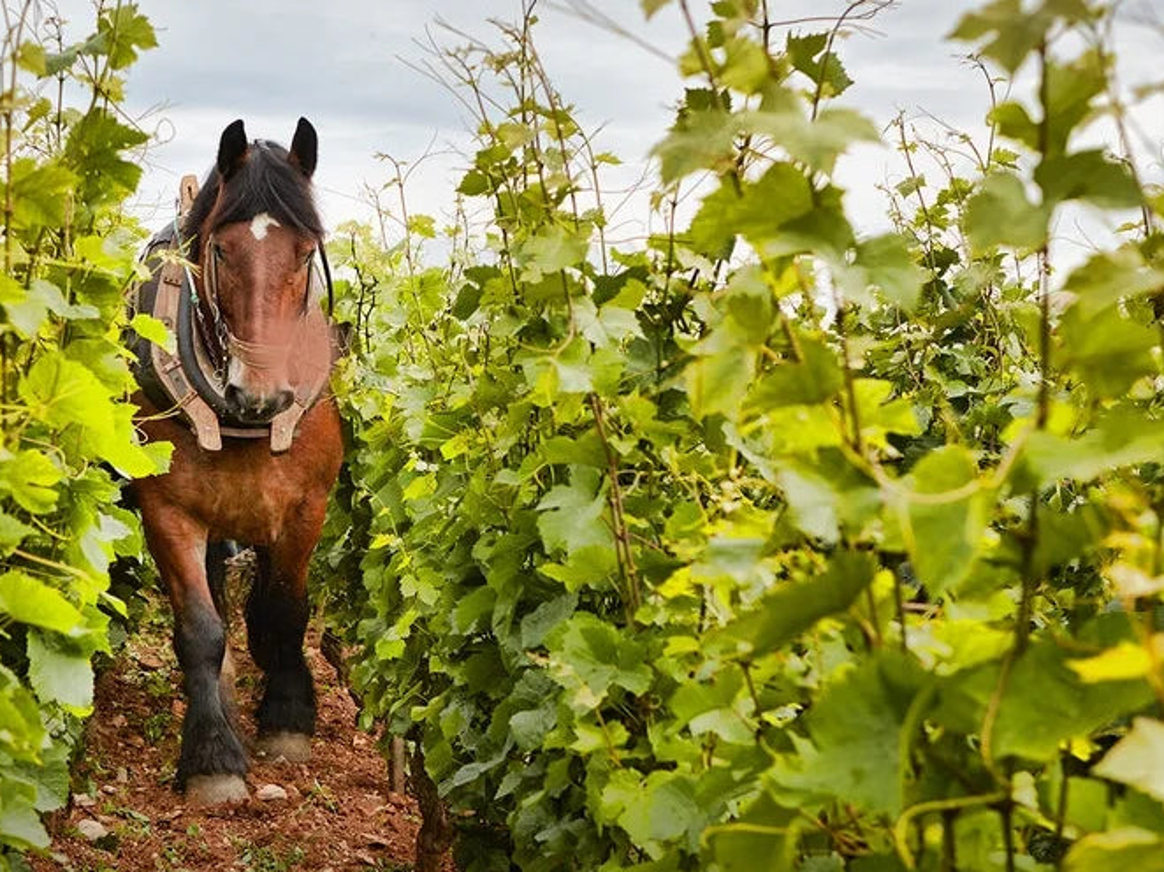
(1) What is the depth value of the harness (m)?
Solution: 3.81 m
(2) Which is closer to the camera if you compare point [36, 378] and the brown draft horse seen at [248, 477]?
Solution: point [36, 378]
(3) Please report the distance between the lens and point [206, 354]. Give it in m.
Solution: 3.80 m
